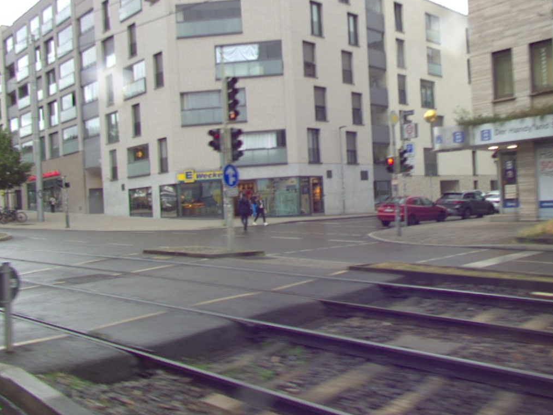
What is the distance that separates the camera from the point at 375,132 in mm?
41172

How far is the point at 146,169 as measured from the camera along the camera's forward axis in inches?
1573

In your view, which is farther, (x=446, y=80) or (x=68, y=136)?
(x=68, y=136)

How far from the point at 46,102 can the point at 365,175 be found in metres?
32.4

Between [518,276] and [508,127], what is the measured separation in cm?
1323

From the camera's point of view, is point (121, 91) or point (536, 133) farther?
point (121, 91)

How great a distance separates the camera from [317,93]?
37362 millimetres

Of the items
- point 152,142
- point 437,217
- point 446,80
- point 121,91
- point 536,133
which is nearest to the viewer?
point 536,133

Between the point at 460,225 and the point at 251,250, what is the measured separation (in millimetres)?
8847

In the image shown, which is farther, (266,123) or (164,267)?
(266,123)

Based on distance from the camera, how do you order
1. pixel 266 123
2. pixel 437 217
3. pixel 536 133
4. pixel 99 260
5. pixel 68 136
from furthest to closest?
pixel 68 136
pixel 266 123
pixel 437 217
pixel 536 133
pixel 99 260

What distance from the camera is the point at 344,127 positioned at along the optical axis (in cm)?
3879

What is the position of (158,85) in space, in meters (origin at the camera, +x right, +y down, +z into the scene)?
(-7.99, -8.10, 38.07)

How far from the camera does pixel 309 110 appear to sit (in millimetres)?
36548

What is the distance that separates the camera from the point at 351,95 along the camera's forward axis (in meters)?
39.7

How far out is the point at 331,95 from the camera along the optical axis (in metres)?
37.9

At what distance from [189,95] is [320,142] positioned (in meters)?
9.31

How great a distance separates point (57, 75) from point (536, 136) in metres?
44.3

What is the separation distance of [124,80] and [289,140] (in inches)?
579

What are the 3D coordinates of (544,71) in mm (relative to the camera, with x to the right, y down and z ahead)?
(10004, -4948, 19668)

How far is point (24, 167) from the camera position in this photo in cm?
4079

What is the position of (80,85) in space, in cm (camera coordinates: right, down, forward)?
(-1671, -1019, 4825)

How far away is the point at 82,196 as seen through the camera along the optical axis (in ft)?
159
